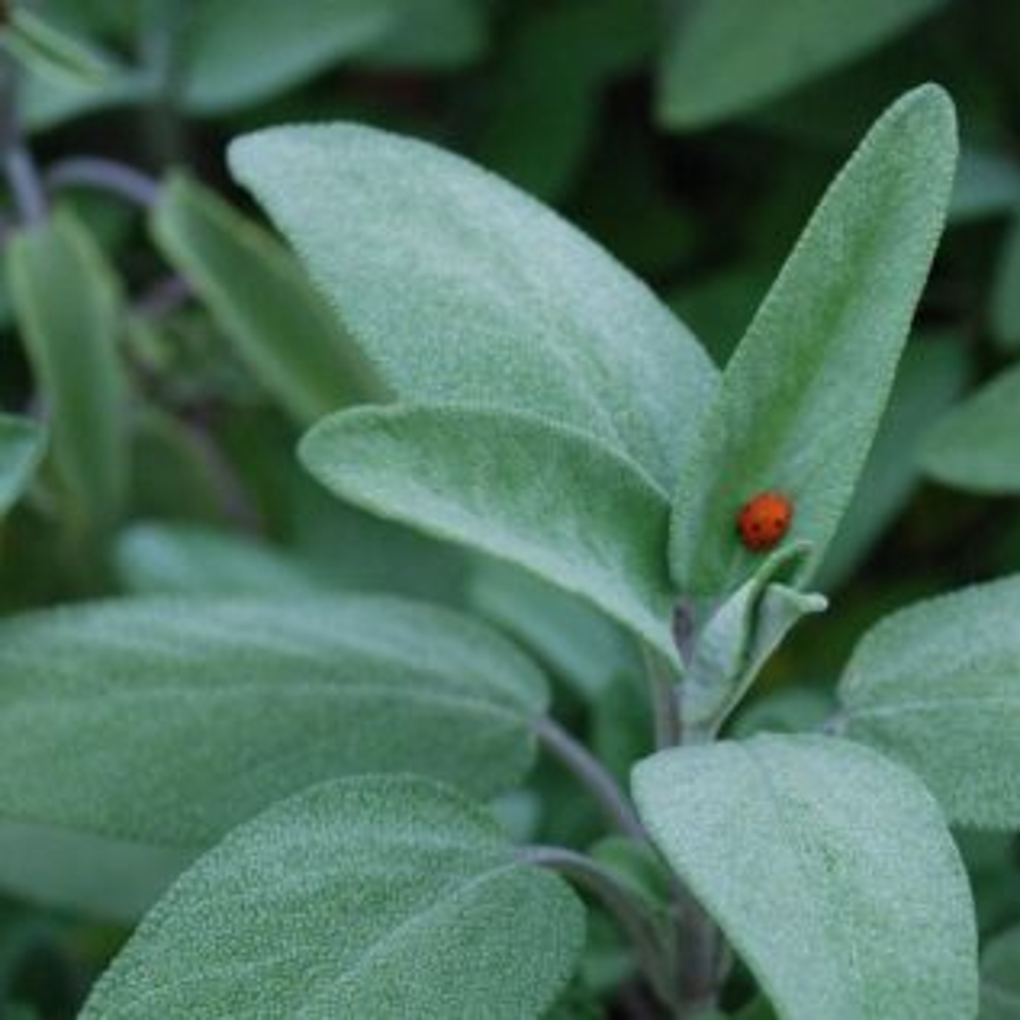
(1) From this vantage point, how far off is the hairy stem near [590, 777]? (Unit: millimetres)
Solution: 369 millimetres
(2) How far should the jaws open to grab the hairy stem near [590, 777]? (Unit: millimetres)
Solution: 3 millimetres
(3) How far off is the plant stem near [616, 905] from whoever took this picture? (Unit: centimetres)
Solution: 36.0 centimetres
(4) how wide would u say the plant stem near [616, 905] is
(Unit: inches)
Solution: 0.1 inches
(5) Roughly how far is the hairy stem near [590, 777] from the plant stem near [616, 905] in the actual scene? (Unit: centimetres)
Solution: 1.5 centimetres
